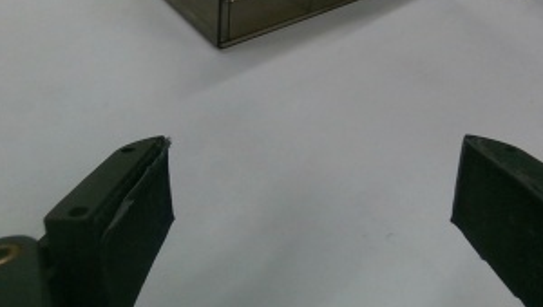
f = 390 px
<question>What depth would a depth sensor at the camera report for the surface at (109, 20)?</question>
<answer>25.0 centimeters</answer>
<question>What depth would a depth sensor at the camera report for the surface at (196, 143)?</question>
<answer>19.9 centimeters</answer>
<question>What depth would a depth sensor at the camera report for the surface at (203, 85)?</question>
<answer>22.6 centimeters</answer>
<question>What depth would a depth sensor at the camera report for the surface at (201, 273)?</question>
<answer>16.0 centimeters</answer>
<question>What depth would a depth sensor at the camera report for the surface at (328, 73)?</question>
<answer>24.8 centimeters</answer>
